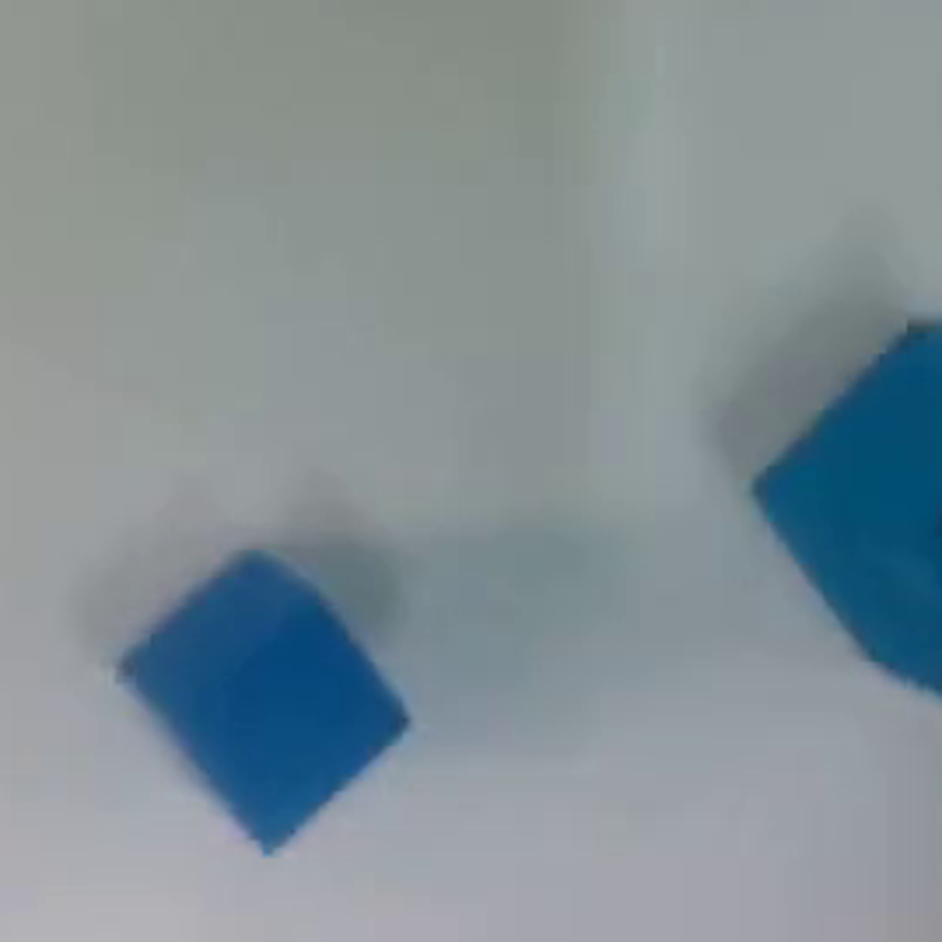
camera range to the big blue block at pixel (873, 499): 381 millimetres
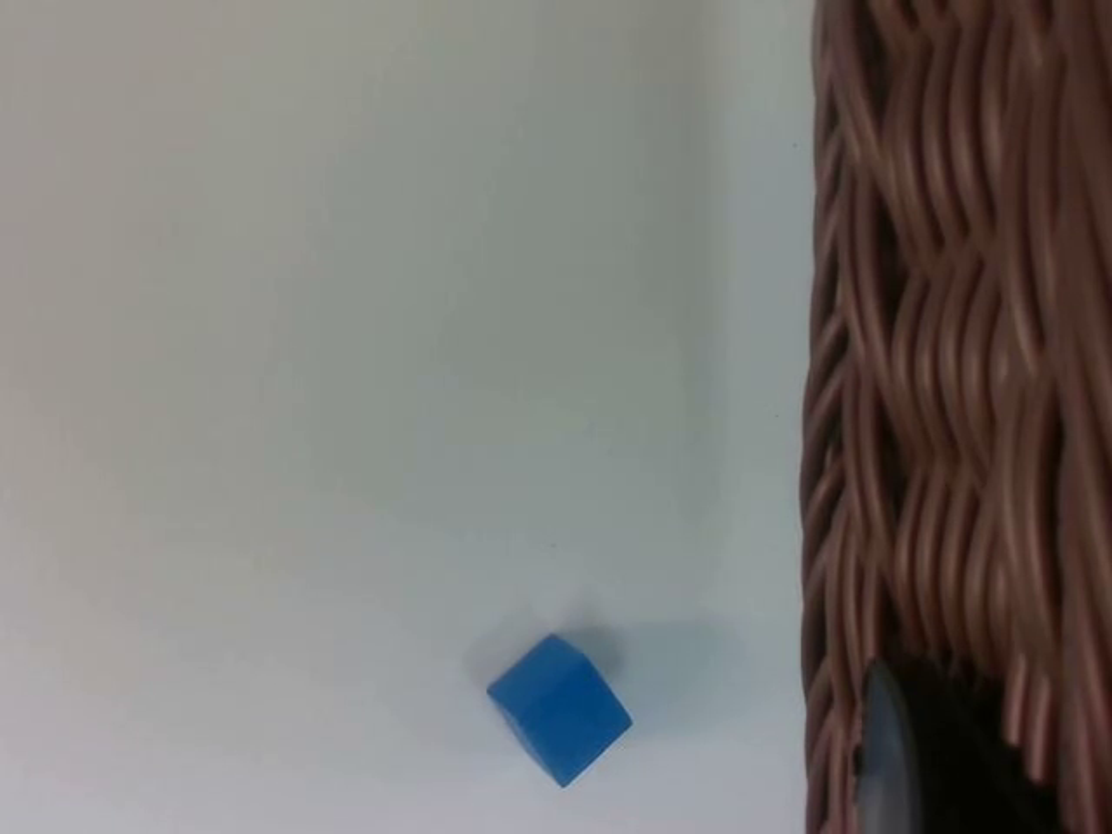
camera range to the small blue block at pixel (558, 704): 328 millimetres
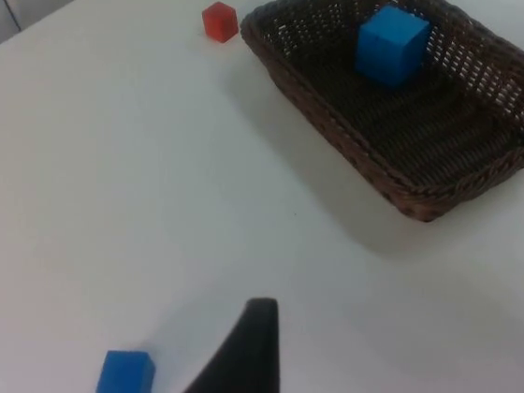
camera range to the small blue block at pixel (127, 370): 387 millimetres
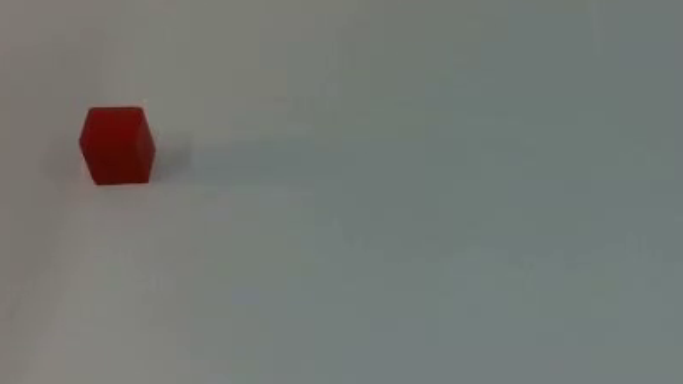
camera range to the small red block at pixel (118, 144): 550 millimetres
